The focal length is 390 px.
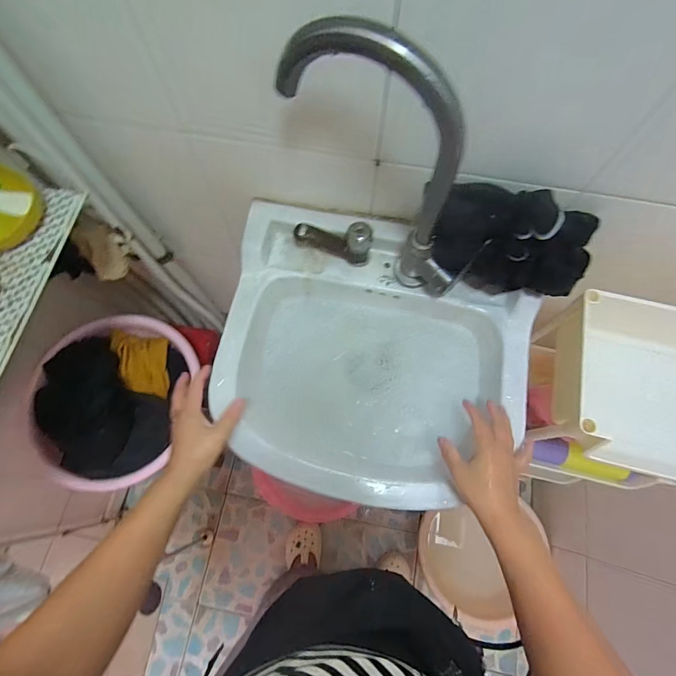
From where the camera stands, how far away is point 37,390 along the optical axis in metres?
0.789

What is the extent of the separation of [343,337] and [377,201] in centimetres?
20.9

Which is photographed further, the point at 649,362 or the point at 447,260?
the point at 649,362

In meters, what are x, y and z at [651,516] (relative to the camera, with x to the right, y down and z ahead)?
(0.626, 0.358, 0.781)

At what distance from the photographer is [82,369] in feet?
2.528

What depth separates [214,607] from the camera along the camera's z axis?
47.32 inches

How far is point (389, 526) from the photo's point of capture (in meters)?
1.230

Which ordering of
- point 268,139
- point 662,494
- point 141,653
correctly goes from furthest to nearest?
point 141,653 > point 662,494 > point 268,139

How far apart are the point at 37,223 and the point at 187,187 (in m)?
0.221

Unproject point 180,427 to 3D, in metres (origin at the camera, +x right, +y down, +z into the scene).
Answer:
(-0.193, 0.109, 0.478)

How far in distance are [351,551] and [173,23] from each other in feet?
4.280

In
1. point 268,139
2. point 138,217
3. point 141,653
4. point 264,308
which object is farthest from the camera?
point 141,653

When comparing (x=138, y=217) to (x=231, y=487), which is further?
(x=231, y=487)

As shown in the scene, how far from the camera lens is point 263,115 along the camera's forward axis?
501mm

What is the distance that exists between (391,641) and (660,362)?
27.04 inches

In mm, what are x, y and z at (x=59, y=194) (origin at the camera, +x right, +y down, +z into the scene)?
(-366, -189, 514)

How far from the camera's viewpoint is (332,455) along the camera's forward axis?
553 mm

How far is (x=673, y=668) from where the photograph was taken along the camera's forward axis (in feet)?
2.258

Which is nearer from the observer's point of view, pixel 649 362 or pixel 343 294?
pixel 343 294

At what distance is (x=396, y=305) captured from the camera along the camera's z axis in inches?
24.35

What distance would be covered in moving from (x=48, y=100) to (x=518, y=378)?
2.313 ft

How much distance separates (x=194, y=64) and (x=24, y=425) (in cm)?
76.0

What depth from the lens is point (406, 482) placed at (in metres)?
0.536
